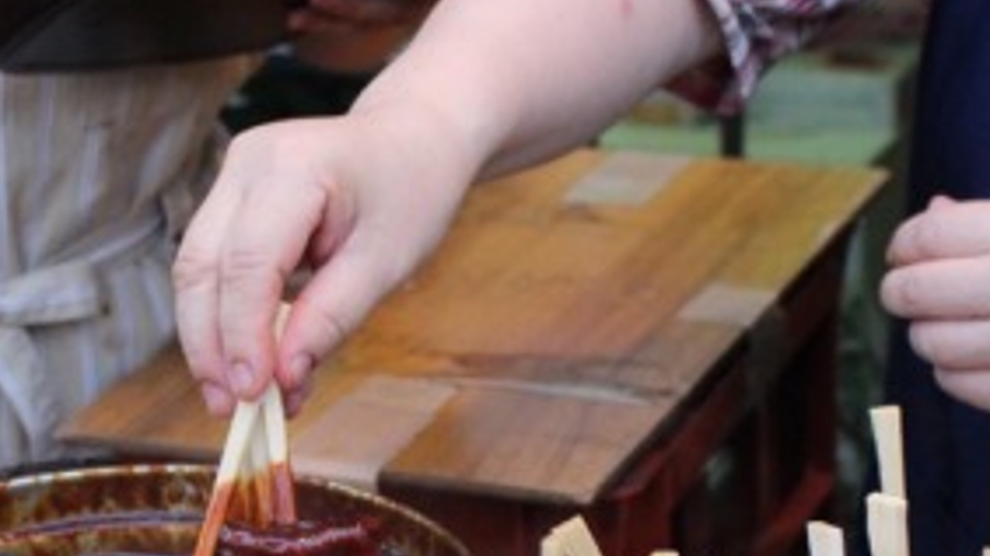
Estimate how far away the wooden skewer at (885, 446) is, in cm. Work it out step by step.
Endpoints: (884, 404), (893, 498)
True size ≈ 4.1 cm
Size in the image = sqrt((893 - 884)^2 + (498 - 404)^2) = 94 px
Focal length ≈ 2240 px
Depth = focal length * true size / size in the image = 2240 * 4.1 / 94 = 97.7 cm
